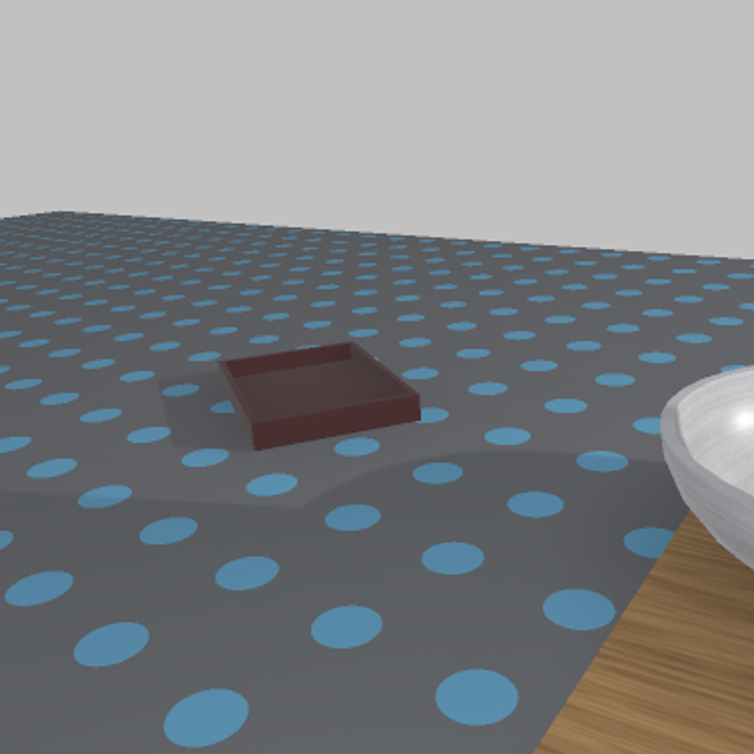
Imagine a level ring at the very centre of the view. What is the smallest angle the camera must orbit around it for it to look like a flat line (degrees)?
17°
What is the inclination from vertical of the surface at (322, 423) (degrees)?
1°
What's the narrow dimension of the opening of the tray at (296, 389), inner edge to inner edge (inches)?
2.3in
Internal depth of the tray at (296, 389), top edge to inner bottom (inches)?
0.3in
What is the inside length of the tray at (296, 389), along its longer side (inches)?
3.3in
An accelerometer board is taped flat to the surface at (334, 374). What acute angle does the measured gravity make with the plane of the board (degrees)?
90°
